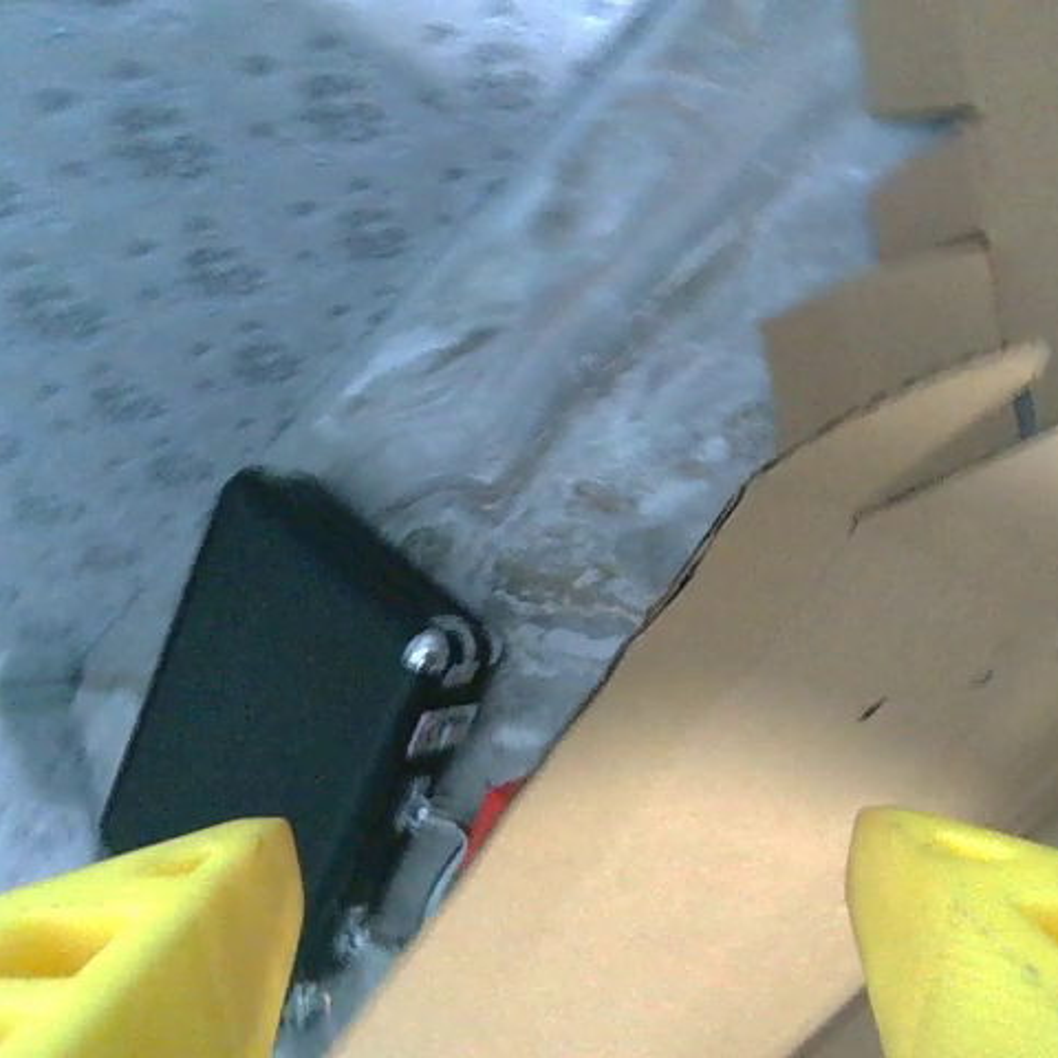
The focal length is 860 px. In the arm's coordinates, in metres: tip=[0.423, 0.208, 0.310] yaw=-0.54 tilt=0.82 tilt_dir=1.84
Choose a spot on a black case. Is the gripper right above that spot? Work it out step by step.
Black case: at (314, 693)
Spot straight below the gripper: (1041, 671)
Error right in the image ≈ -0.337 m
Error up in the image ≈ -0.018 m
Image right, in the arm's axes = (cos(yaw), sin(yaw)) = (cos(-0.54), sin(-0.54)) = (0.858, -0.514)
Image up, in the arm's axes = (-sin(yaw), cos(yaw)) = (0.514, 0.858)
Move = error right × image right + error up × image up = -0.337 × (0.858, -0.514) + (-0.018) × (0.514, 0.858) = (-0.298, 0.158) m
Goal = tip + move = (0.423, 0.208) + (-0.298, 0.158) = (0.125, 0.366) m
Length of the move = √((-0.298)² + 0.158²) = 0.337 m
Lined up (within 0.02 m)? 0.337 ≥ 0.02, so no
